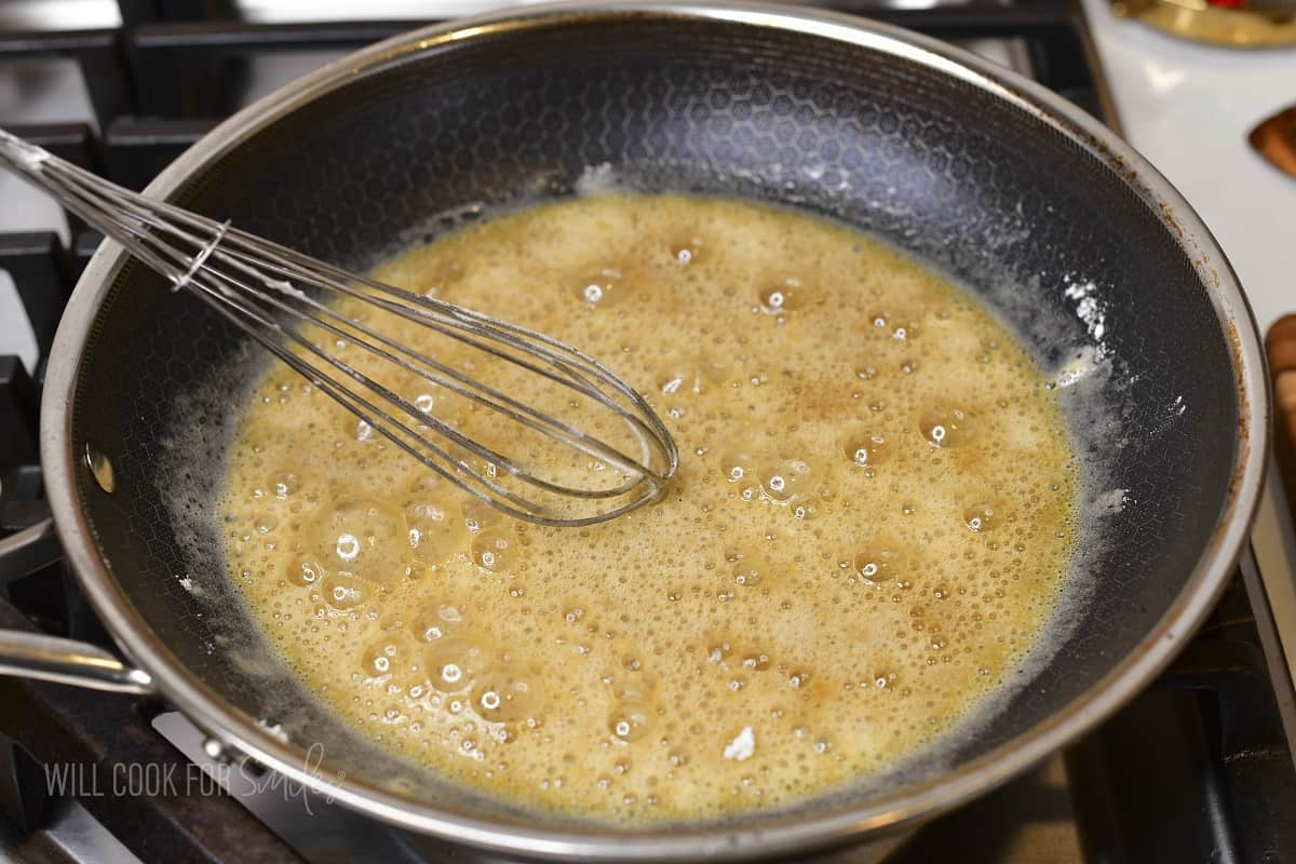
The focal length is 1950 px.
the melted butter at (691, 592)/the surface at (813, 136) closer to camera = the melted butter at (691, 592)
which nearer the surface at (460, 670) vs the surface at (525, 295) = the surface at (460, 670)
the surface at (131, 446) distance from viewpoint = 47 centimeters
Euclidean distance the surface at (525, 295) to the melted butter at (691, 592) = 11 centimeters
line length the surface at (813, 136) to the surface at (131, 446) = 21 centimeters
